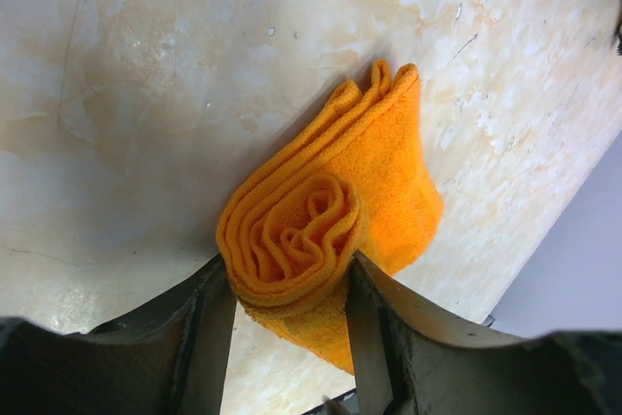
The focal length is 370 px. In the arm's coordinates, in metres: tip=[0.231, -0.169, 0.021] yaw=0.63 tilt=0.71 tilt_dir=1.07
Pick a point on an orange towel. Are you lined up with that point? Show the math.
Orange towel: at (341, 196)
Spot straight below the gripper: (287, 255)
Offset right in the image ~ 0.014 m
Offset up in the image ~ 0.028 m
Image right, in the arm's axes = (cos(yaw), sin(yaw)) = (cos(0.63), sin(0.63)) = (0.808, 0.589)
Image up, in the arm's axes = (-sin(yaw), cos(yaw)) = (-0.589, 0.808)
Move = offset right * image right + offset up * image up = 0.014 * (0.808, 0.589) + 0.028 * (-0.589, 0.808) = (-0.005, 0.031) m
Goal = tip + move = (0.231, -0.169) + (-0.005, 0.031) = (0.226, -0.138) m
Length of the move = sqrt((-0.005)**2 + 0.031**2) = 0.031 m
Lined up (within 0.02 m)? 0.031 >= 0.02, so no
